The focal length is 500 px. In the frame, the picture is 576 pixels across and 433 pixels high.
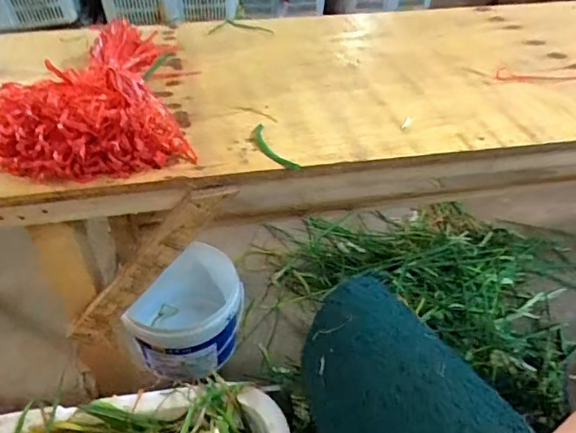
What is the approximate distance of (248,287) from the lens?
49.03 inches

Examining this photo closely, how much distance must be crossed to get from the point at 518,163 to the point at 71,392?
93.7cm

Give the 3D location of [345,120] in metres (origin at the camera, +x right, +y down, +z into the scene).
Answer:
(0.070, -0.118, 0.618)

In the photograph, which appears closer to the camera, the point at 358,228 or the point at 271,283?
the point at 271,283

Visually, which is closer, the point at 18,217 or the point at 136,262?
the point at 18,217

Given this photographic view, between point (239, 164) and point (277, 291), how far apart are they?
75.5 centimetres

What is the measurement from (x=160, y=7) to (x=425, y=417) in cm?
146.3

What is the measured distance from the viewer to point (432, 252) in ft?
4.178

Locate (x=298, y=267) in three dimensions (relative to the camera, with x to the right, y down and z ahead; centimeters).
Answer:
(2.7, 13.2, 130.3)

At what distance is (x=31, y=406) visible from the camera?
58.7 centimetres

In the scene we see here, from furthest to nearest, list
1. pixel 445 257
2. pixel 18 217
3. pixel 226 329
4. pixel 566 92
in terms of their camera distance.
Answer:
1. pixel 445 257
2. pixel 226 329
3. pixel 566 92
4. pixel 18 217

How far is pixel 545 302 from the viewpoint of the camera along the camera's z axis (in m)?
1.281

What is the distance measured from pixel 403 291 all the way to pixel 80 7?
4.053ft

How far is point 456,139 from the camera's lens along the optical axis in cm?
60.0

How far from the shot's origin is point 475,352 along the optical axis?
1033 millimetres

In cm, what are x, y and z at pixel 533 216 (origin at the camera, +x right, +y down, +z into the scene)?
(77.1, 0.0, 160.0)

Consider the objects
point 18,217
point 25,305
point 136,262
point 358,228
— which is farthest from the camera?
point 358,228

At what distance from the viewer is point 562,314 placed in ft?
4.126

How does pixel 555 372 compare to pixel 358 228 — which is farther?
pixel 358 228

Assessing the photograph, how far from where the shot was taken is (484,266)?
1273mm

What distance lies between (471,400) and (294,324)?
0.703m

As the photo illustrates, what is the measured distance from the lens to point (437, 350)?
1.706ft

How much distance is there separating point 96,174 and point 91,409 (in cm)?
28.2
